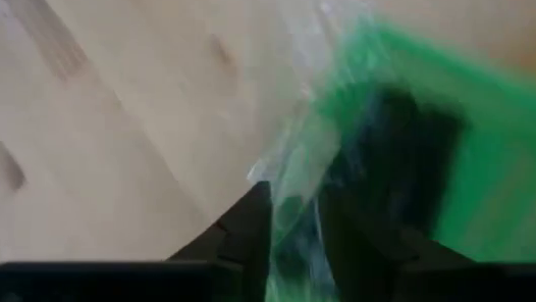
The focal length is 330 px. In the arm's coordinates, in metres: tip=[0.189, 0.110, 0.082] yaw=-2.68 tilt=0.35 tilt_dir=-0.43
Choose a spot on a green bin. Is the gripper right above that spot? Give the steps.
Green bin: at (464, 177)
Spot straight below the gripper: (313, 157)
Offset right in the image ≈ 0.082 m
Offset up in the image ≈ -0.008 m
Image right, in the arm's axes = (cos(yaw), sin(yaw)) = (cos(-2.68), sin(-2.68)) = (-0.895, -0.445)
Image up, in the arm's axes = (-sin(yaw), cos(yaw)) = (0.445, -0.895)
Move = offset right × image right + offset up × image up = 0.082 × (-0.895, -0.445) + (-0.008) × (0.445, -0.895) = (-0.077, -0.029) m
Goal = tip + move = (0.189, 0.110) + (-0.077, -0.029) = (0.112, 0.081) m
Length of the move = √((-0.077)² + (-0.029)²) = 0.082 m
Lined up (within 0.02 m)? 0.082 ≥ 0.02, so no
